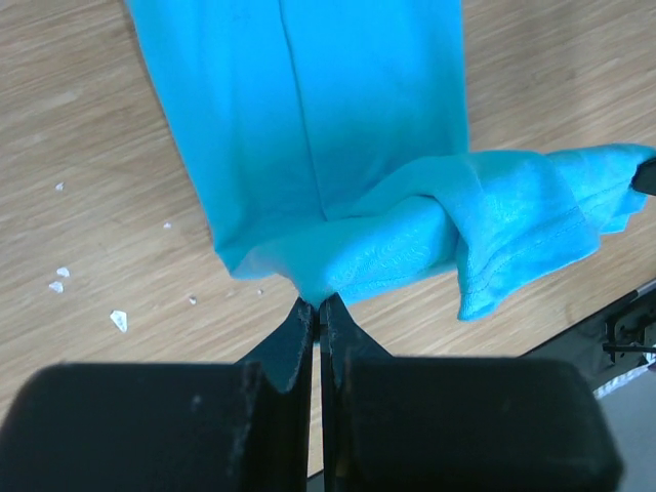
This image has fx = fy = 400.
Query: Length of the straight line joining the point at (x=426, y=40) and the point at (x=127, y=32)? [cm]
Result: 17.5
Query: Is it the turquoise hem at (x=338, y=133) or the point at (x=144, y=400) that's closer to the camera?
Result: point at (x=144, y=400)
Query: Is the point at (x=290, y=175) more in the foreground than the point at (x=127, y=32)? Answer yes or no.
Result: No
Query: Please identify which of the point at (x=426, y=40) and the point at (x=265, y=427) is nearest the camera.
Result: point at (x=265, y=427)
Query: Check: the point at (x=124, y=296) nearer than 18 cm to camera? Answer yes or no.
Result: No
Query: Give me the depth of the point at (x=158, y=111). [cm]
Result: 22.4
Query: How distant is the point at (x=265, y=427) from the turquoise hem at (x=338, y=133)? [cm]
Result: 23.6
